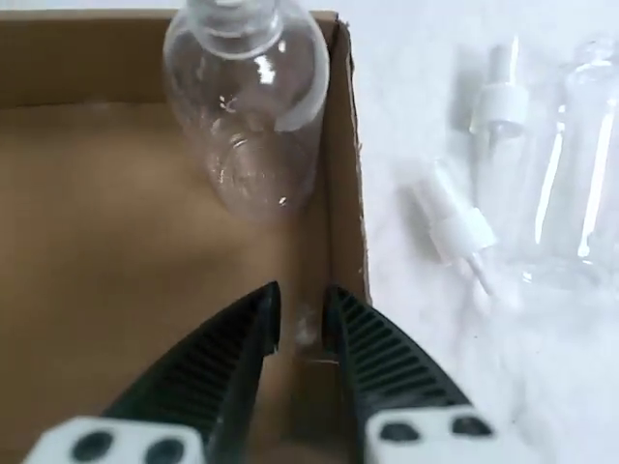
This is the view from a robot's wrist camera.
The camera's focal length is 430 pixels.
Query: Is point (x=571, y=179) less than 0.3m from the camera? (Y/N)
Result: Y
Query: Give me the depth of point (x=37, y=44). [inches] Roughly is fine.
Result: 6in
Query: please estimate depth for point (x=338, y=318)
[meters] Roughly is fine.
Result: 0.12m
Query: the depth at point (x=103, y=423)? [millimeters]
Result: 75mm
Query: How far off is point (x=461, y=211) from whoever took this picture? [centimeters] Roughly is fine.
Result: 18cm
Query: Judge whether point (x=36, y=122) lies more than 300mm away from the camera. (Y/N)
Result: N
